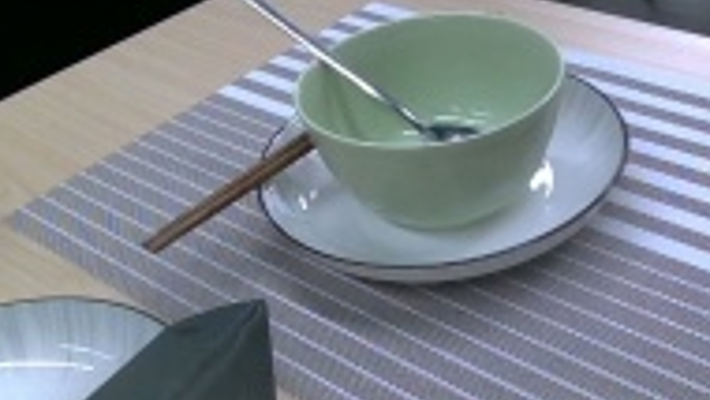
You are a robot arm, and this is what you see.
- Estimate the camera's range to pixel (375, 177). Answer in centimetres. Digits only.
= 34.7
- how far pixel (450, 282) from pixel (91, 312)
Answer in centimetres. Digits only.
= 14.8
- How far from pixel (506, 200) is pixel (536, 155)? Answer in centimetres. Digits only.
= 2.5
